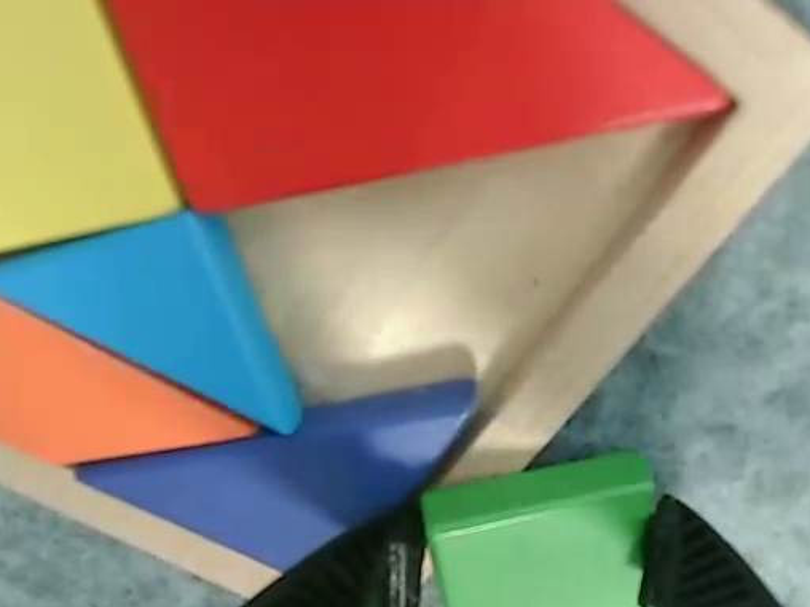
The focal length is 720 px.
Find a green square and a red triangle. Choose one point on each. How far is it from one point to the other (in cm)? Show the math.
Green square: at (541, 534), depth: about 10.8 cm
Red triangle: at (380, 96), depth: about 8.0 cm
Difference across the image: about 5.8 cm
Depth difference = 10.8 - 8.0 = 2.8 cm
Distance = sqrt(difference across the image^2 + depth difference^2) = sqrt(5.8^2 + 2.8^2) = 6.4 cm
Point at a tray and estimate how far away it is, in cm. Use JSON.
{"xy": [673, 271], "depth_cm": 9.3}
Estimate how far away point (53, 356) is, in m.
0.101
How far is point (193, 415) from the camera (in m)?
0.106
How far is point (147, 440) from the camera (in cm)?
10.9
